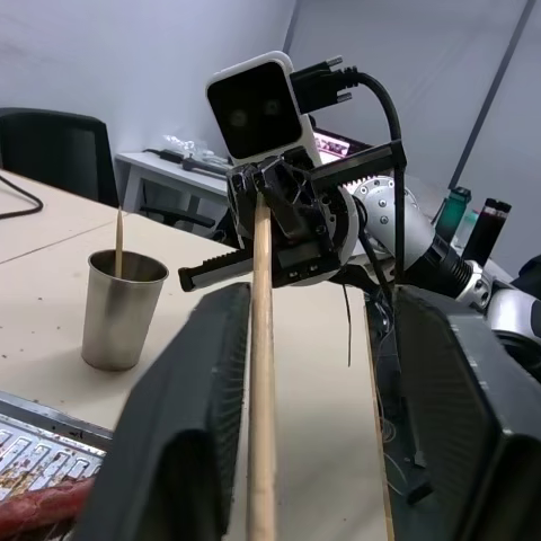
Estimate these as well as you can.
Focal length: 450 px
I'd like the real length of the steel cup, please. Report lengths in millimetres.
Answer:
About 99 mm
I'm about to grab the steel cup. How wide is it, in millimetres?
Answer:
About 51 mm
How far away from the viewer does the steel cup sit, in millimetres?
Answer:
About 349 mm
